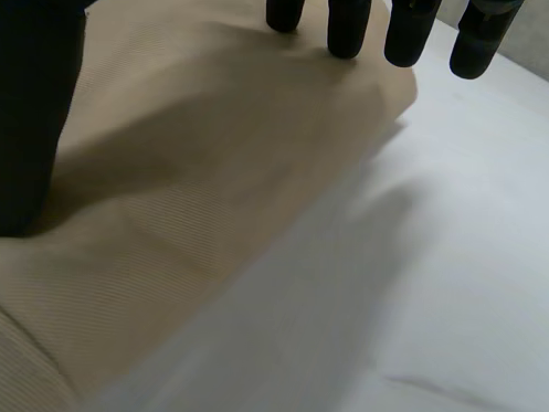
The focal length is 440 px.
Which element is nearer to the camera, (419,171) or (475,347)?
(475,347)

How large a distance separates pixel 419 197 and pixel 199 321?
0.132 m

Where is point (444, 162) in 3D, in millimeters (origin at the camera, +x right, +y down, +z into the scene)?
(97, -25, 249)

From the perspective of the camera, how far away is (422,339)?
5.76 inches

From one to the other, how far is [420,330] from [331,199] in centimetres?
6.6

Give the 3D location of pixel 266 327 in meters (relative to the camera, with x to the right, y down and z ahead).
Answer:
(-0.002, 0.037, 0.131)

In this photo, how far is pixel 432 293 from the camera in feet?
0.540

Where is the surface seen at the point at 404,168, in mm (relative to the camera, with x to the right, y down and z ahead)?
(68, -20, 229)

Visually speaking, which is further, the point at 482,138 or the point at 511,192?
the point at 482,138

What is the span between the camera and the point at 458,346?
0.489 ft

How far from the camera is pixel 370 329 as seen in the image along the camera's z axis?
142 millimetres

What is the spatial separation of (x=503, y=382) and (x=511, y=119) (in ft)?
0.883

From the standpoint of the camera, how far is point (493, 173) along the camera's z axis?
10.19 inches

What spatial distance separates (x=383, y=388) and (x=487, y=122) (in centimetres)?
26.2

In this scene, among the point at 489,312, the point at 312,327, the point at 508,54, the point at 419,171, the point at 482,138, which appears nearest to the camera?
the point at 312,327

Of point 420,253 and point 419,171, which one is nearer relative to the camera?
point 420,253

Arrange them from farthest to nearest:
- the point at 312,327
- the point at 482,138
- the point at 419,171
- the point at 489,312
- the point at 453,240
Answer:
the point at 482,138, the point at 419,171, the point at 453,240, the point at 489,312, the point at 312,327

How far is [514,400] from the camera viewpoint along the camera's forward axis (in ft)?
0.456

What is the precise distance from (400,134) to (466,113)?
0.316 feet

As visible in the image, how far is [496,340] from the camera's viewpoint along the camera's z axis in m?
0.157

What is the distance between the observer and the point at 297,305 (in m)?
0.140

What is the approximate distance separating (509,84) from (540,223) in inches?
10.37

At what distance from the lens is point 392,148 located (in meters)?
0.242
